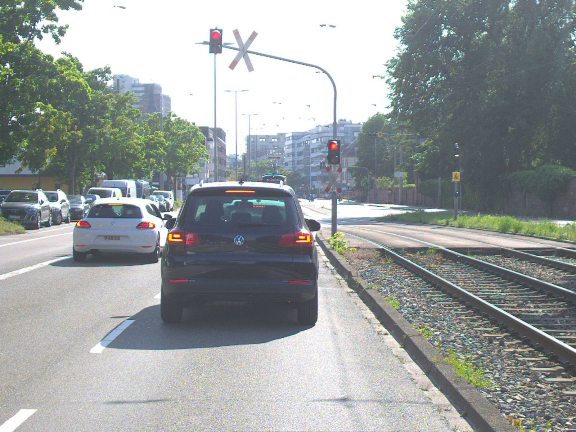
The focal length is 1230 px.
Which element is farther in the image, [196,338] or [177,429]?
[196,338]

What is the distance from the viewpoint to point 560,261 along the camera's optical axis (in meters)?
26.0

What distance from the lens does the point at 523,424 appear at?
7.87 metres

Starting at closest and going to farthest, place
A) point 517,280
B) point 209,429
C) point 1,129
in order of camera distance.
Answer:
point 209,429
point 517,280
point 1,129

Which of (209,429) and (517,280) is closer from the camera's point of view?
(209,429)

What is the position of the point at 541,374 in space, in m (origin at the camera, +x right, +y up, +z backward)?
(2.21, -1.37, -10.71)

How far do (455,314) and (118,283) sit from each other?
646 centimetres

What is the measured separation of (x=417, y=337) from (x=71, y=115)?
195ft

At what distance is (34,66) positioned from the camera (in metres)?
58.5

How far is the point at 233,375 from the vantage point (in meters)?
10.2

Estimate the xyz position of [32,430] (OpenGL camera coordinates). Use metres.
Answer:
(-1.62, -1.35, -7.84)

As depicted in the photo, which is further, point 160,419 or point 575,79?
point 575,79

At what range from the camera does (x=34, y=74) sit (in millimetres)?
60801

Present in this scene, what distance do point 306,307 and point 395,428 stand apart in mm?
6213

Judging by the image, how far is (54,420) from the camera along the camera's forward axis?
8.24 m

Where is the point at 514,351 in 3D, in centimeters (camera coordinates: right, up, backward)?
(224, -133, -1212)

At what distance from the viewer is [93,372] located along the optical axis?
10.3 meters

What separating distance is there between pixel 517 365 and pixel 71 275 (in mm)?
11814

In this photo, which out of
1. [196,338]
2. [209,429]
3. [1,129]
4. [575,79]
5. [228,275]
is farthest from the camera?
[575,79]

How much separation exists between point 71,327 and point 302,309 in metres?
2.59

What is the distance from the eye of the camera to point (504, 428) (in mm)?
7665

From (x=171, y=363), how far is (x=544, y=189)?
190 feet

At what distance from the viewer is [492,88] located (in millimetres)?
76631
